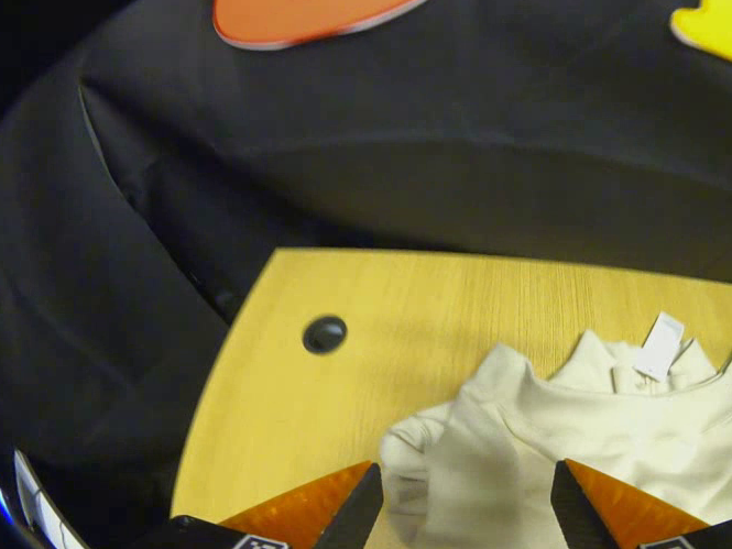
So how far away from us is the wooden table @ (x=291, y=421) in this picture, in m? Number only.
0.323
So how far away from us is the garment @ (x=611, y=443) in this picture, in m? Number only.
0.210
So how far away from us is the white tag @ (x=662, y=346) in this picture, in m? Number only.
0.261
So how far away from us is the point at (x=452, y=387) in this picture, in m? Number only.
0.305
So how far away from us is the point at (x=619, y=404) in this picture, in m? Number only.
0.233
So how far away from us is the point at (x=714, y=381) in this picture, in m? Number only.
0.205
